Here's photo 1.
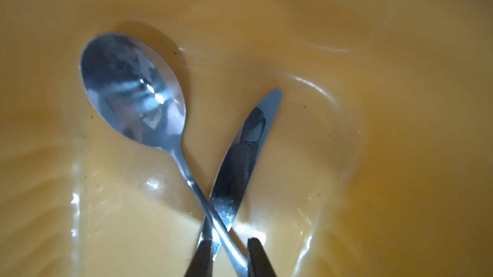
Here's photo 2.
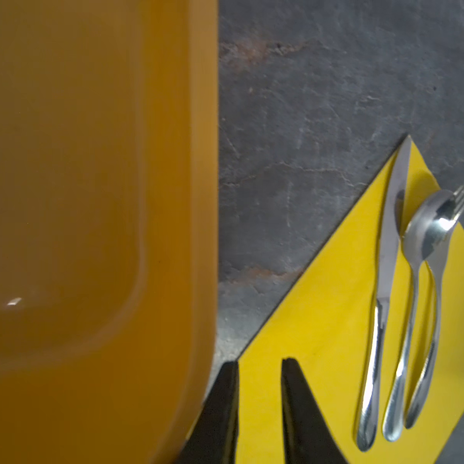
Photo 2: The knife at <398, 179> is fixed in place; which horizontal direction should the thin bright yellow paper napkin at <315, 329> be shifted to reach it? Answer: right
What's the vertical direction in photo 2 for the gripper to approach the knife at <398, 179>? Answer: up
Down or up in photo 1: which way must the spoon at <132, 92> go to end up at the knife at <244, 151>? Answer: down
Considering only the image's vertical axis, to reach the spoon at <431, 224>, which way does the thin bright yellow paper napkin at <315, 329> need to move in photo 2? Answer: up
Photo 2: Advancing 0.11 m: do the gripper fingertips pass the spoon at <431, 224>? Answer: yep
